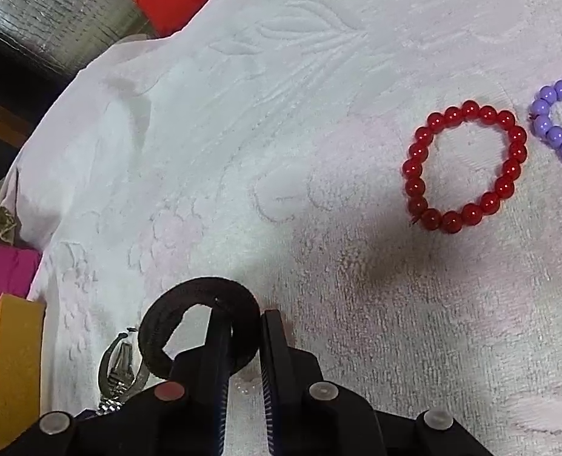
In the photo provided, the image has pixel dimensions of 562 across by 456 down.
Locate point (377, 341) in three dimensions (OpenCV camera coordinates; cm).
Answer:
(4.2, 4.8, 15.0)

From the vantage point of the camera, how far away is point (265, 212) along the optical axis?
0.718ft

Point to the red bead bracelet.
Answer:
(464,165)

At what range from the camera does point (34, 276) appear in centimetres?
53.0

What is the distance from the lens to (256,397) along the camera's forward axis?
0.18 metres

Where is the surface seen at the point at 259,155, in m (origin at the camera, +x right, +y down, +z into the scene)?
(-0.013, -0.047, 0.239)

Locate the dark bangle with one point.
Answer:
[197, 310]

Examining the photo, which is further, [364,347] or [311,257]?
[311,257]

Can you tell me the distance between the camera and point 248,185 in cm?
23.6

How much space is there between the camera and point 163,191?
30.9 centimetres

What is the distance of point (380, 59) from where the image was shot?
206 mm

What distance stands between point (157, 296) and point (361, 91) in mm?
203

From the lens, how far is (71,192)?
570 millimetres

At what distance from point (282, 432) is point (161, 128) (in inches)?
14.70

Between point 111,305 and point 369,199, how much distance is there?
0.25 m

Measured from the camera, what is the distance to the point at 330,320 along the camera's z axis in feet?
0.55

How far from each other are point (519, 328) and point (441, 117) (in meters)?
0.10

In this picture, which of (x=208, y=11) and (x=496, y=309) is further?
(x=208, y=11)

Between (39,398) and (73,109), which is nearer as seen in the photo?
(39,398)
